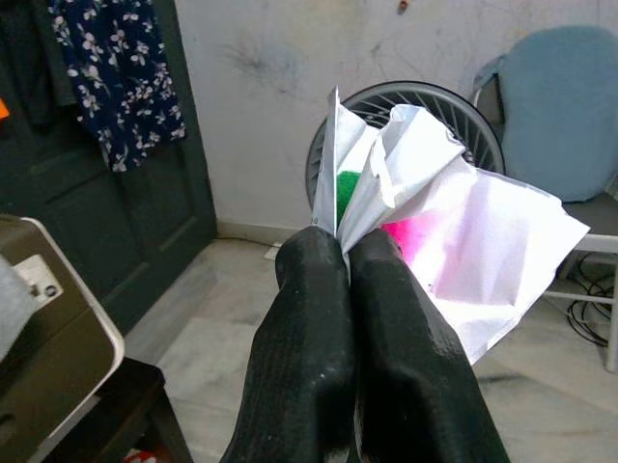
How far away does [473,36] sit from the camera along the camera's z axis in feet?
3.50

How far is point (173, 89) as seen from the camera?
3.750 ft

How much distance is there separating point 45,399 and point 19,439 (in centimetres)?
3.7

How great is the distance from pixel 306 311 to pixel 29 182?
3.369 feet

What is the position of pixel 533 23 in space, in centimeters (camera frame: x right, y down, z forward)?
(58.1, -52.9, 101.7)

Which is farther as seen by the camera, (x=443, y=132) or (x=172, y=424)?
(x=172, y=424)

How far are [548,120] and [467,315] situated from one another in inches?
41.97

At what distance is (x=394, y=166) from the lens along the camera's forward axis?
3.95 inches

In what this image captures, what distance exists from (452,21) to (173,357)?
1.20m

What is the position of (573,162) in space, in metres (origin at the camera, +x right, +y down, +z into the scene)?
(0.645, -0.159, 0.959)

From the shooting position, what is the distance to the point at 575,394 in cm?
92.1

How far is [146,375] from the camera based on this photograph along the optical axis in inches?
22.33

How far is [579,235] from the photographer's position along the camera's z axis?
10.1 centimetres

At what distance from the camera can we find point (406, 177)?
0.324 ft

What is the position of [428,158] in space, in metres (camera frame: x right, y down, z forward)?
(0.030, -0.018, 0.101)

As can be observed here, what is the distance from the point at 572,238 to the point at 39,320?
18.55 inches

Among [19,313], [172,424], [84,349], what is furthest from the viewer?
[172,424]

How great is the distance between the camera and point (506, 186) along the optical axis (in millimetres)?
110

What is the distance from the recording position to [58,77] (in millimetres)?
830

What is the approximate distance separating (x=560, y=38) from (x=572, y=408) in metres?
0.89

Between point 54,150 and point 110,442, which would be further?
point 54,150

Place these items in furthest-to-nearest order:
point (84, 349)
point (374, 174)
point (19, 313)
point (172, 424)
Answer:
point (172, 424) → point (84, 349) → point (19, 313) → point (374, 174)

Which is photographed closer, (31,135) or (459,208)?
(459,208)
